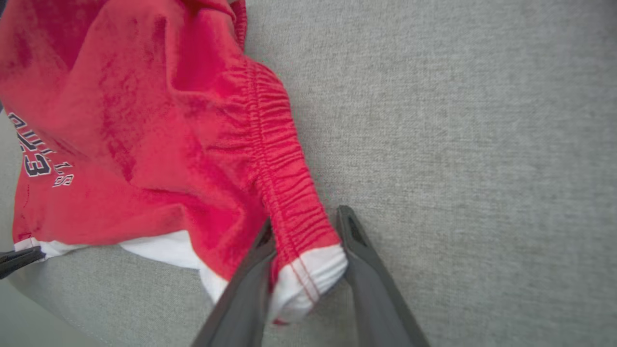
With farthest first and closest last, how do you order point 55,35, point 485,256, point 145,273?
point 145,273 > point 55,35 > point 485,256

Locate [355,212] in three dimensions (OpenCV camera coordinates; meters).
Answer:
(0.019, 0.016, 0.094)

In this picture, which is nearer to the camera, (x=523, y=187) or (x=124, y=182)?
(x=523, y=187)

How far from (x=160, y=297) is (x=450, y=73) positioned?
0.175 meters

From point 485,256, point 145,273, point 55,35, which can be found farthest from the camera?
point 145,273

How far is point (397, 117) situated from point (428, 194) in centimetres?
3.4

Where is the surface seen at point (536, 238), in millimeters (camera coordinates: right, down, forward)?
(72, 20, 71)

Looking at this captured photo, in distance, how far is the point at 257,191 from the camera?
87mm

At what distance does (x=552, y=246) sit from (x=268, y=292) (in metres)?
0.087

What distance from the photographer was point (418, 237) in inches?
3.31

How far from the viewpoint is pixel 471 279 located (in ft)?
0.246

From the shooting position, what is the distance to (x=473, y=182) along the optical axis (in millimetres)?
82

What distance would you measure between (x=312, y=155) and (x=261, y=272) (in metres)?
0.057

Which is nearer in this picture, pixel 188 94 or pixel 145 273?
pixel 188 94

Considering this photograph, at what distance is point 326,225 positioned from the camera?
7.5cm

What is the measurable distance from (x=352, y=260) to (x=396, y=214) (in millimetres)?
31

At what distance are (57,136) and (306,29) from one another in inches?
5.50

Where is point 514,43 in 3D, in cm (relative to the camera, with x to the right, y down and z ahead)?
(8.3, -5.2, 9.1)

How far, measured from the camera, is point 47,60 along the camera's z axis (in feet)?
0.343

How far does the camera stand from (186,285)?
11.8 cm

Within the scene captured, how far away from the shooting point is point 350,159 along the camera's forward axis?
0.329ft

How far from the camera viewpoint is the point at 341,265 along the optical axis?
7.0 cm

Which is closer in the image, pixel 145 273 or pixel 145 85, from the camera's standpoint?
pixel 145 85
